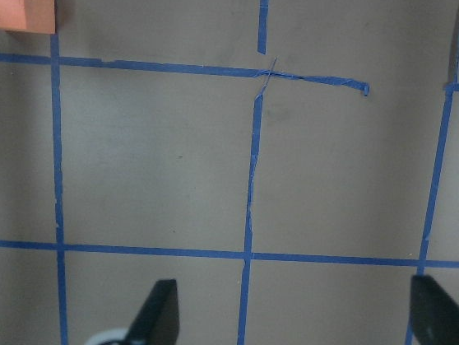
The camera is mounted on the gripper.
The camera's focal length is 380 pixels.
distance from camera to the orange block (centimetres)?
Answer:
38.4
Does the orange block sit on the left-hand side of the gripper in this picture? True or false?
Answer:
True
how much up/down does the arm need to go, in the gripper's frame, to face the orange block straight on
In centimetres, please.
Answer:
up 17.2
